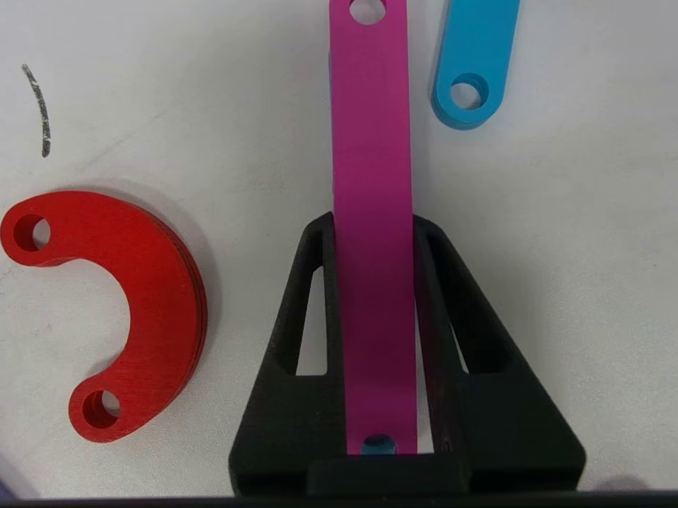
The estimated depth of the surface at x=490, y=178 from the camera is 13.3 cm.
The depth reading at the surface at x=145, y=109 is 13.0 cm.
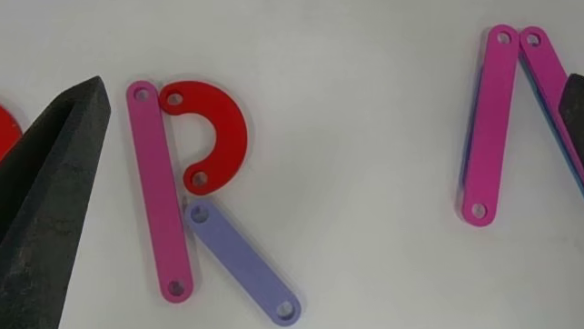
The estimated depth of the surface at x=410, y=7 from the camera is 38.7 cm.
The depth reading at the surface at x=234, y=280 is 33.7 cm.
